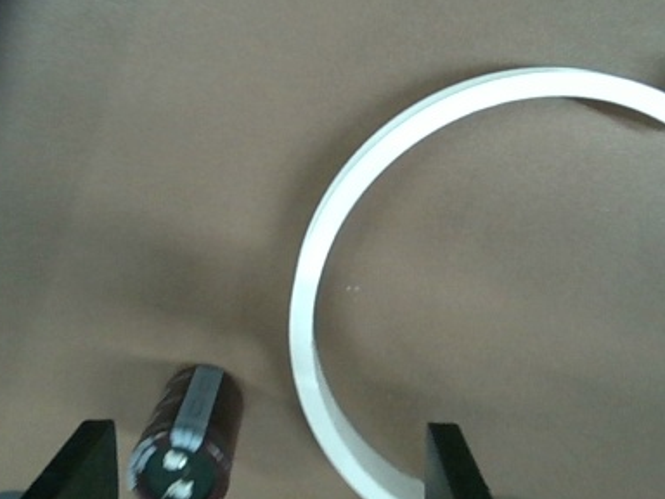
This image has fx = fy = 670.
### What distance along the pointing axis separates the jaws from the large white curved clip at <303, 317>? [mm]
45

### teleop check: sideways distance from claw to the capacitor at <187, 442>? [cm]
2.6 to the left

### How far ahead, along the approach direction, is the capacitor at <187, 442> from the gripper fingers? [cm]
2.9

